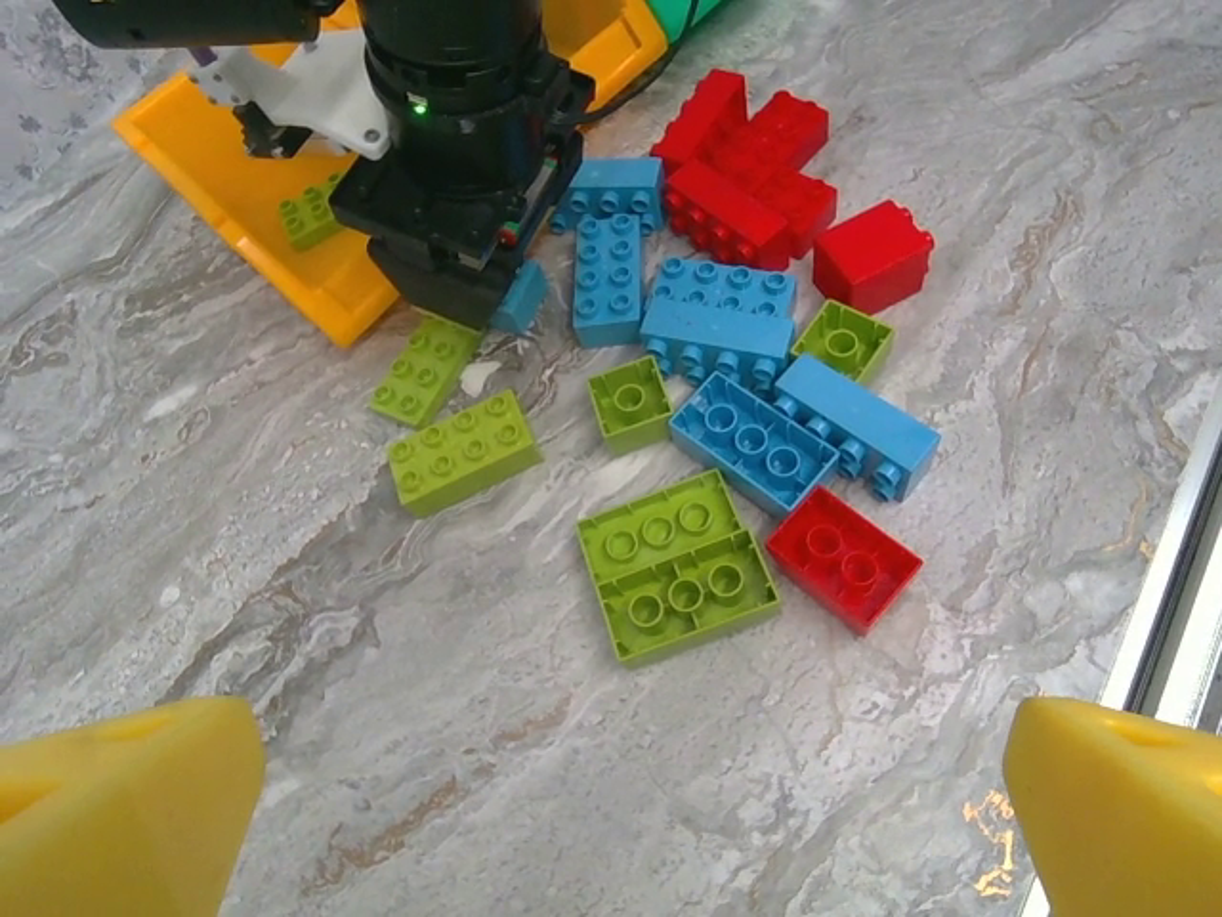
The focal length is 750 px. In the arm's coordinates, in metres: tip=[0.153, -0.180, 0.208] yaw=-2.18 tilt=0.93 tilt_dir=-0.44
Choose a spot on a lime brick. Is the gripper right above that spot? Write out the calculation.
Lime brick: pixel (306, 211)
Where the gripper would land: (752, 800)
Error right in the picture ≈ -0.232 m
Error up in the picture ≈ 0.313 m
Picture right, in the arm's axes = (cos(yaw), sin(yaw)) = (cos(-2.18), sin(-2.18)) = (-0.572, -0.820)
Picture up, in the arm's axes = (-sin(yaw), cos(yaw)) = (0.820, -0.572)
Move = error right · picture right + error up · picture up = -0.232 · (-0.572, -0.820) + 0.313 · (0.820, -0.572) = (0.389, 0.011) m
Target = tip + move = (0.153, -0.180) + (0.389, 0.011) = (0.542, -0.169) m
Distance to move = √(0.389² + 0.011²) = 0.389 m
Lined up (within 0.02 m)? 0.389 ≥ 0.02, so no
